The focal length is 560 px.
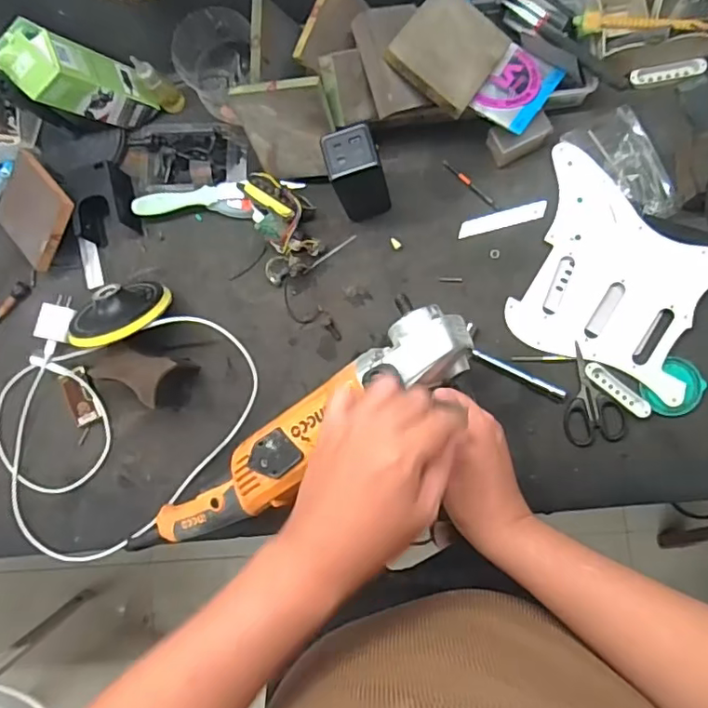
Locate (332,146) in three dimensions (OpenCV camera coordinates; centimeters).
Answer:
(-2.1, -20.5, 55.0)

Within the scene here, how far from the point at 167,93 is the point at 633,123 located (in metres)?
0.55

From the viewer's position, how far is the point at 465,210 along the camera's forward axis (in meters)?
0.66

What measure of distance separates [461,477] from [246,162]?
468 mm

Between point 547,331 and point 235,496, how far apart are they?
1.299 ft

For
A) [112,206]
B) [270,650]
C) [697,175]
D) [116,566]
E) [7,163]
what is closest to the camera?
[270,650]

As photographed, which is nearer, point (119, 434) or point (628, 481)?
point (628, 481)

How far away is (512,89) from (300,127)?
0.763 ft

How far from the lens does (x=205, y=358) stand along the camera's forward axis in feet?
2.31

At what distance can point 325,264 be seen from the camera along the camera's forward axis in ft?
2.23

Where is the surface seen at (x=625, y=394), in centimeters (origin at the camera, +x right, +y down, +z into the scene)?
(30.8, 4.5, 61.7)

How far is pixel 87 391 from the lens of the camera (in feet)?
2.33

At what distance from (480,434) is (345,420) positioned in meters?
0.13

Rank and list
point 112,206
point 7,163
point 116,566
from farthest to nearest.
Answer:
point 116,566 > point 7,163 > point 112,206

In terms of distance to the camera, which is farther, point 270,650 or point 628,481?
point 628,481

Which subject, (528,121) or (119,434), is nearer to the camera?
(528,121)

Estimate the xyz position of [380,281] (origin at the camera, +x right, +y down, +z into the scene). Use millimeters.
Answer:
(32, -87, 665)

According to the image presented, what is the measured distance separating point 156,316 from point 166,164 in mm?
214

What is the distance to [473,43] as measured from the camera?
0.59m

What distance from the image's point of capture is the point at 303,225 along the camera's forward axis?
2.232 ft

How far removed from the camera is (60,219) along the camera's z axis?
671 mm

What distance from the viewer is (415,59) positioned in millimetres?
558

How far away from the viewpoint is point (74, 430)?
0.71 meters
